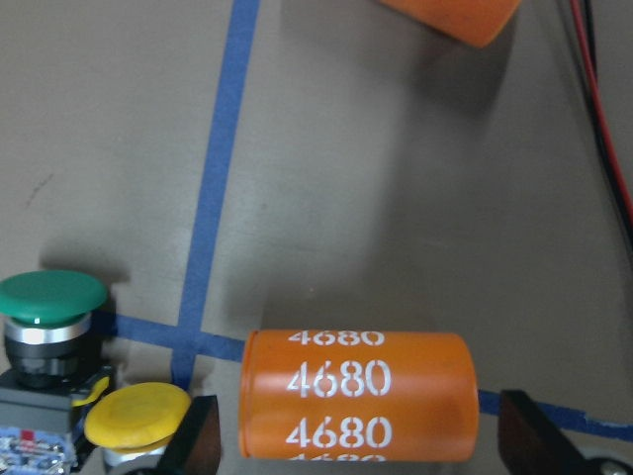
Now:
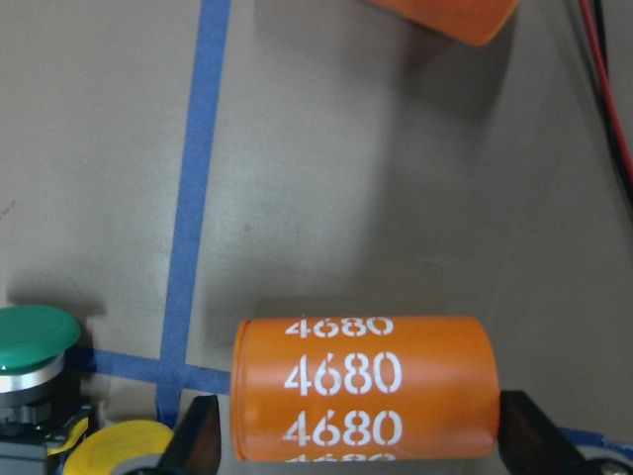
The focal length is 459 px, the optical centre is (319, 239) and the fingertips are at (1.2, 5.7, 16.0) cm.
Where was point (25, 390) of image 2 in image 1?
[56, 343]
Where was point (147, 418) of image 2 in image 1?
[162, 380]
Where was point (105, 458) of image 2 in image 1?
[124, 412]
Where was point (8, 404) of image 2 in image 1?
[39, 355]
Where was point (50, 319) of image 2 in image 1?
[79, 282]
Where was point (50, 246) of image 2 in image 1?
[82, 217]
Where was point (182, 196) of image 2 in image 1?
[206, 174]
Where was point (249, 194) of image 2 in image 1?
[268, 175]
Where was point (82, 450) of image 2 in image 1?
[103, 405]
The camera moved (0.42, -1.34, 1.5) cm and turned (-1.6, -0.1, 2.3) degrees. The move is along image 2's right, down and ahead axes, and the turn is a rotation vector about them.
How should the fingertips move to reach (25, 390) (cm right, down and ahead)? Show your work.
Same point in image 1: (56, 343)
Lens distortion: small
With the camera's turn undone = (56, 343) rotated by (1.6, 0.1, -2.3) degrees = (63, 340)
Parallax in y = 340 - 390 = -50 px
Pixels from centre = 340 - 239 = 101 px
Depth = (focal length * move down - pixels from centre * move ahead) / parallax = (459 * (-1.34) - 101 * 1.5) / (-50) = (-615.06 - 151.5) / (-50) = -766.56 / (-50) = 15.3 cm
Right of the camera = (x - centre x) * depth / focal length = (25 - 319) * 15.3 / 459 = -9.8 cm
Down from the camera = (y - centre y) * depth / focal length = (390 - 239) * 15.3 / 459 = 5.0 cm
From the fingertips = (right, down, depth) - fingertips = (-9.8, 5.0, 15.3) - (1.2, 5.7, 16.0) = (-11.0, -0.7, -0.7) cm
Would the fingertips close on that exact spot? no
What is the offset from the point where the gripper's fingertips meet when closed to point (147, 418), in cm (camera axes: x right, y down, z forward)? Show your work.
Same point in image 1: (162, 380)
Lens distortion: small
With the camera's turn undone = (162, 380) rotated by (1.6, 0.1, -2.3) degrees = (170, 372)
Parallax in y = 372 - 418 = -46 px
Pixels from centre = 372 - 239 = 133 px
Depth = (focal length * move down - pixels from centre * move ahead) / parallax = (459 * (-1.34) - 133 * 1.5) / (-46) = (-615.06 - 199.5) / (-46) = -814.56 / (-46) = 17.7 cm
Right of the camera = (x - centre x) * depth / focal length = (147 - 319) * 17.7 / 459 = -6.6 cm
Down from the camera = (y - centre y) * depth / focal length = (418 - 239) * 17.7 / 459 = 6.9 cm
From the fingertips = (right, down, depth) - fingertips = (-6.6, 6.9, 17.7) - (1.2, 5.7, 16.0) = (-7.8, 1.2, 1.7) cm
Would the fingertips close on that exact spot? no
